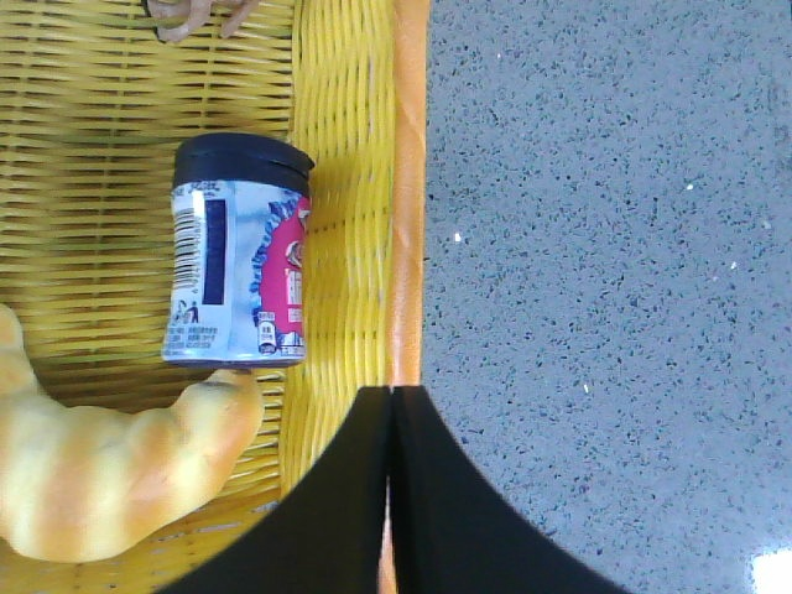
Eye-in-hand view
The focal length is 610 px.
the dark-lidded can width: 43 mm
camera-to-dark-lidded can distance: 204 mm
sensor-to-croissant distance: 194 mm
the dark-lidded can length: 79 mm
